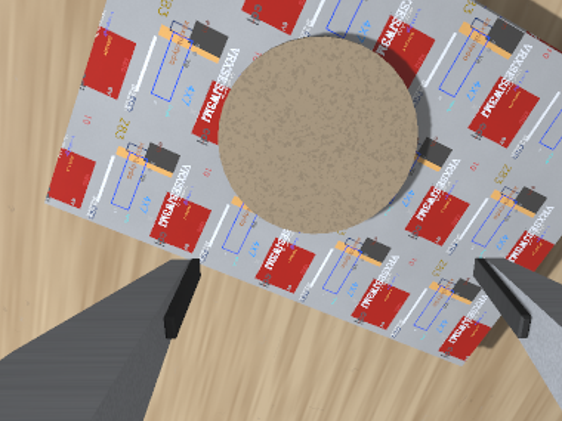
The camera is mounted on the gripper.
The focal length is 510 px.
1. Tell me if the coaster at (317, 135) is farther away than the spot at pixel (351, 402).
nope
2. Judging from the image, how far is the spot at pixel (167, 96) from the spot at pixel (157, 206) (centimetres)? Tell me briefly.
roughly 5.1 centimetres
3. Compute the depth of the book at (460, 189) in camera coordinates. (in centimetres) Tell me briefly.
24.3 centimetres.
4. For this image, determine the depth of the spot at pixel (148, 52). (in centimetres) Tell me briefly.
About 21.8 centimetres from the camera.
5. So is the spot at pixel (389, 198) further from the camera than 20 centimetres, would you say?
yep
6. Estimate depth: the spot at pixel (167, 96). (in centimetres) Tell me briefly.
22.5 centimetres from the camera.
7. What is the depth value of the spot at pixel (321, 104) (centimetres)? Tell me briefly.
Looks like 22.3 centimetres.
